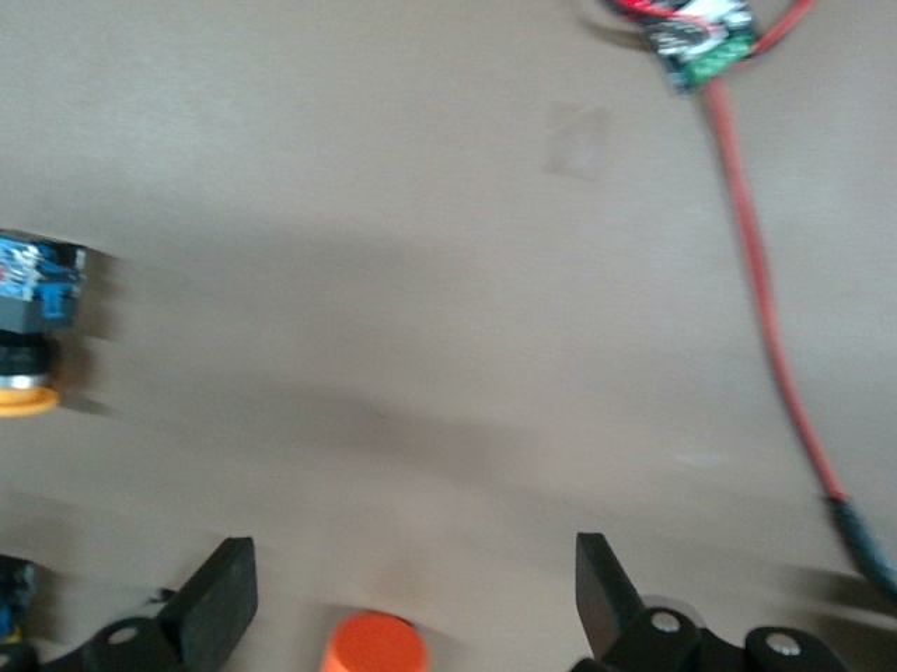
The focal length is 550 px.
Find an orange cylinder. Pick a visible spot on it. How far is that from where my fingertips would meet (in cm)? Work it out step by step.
Where the fingertips would meet: pixel (418, 547), depth ≈ 16.4 cm
Orange cylinder: pixel (372, 643), depth ≈ 25.2 cm
Ahead = object depth - fingertip depth = 25.2 - 16.4 = 8.8 cm
Right of the fingertips ≈ -2.7 cm
Down from the fingertips ≈ 7.9 cm
Distance = √(ahead² + right² + down²) = √(8.8² + (-2.7)² + 7.9²) = 12.1 cm
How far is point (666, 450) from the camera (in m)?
0.25
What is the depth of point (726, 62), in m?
0.21
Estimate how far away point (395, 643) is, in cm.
25.6
